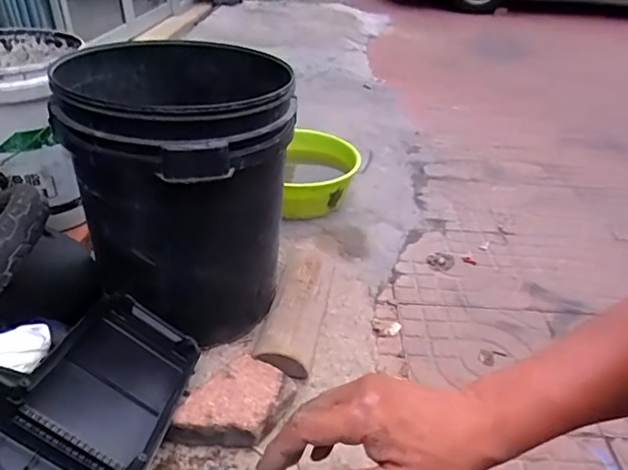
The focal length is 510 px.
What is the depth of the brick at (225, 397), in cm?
72.4
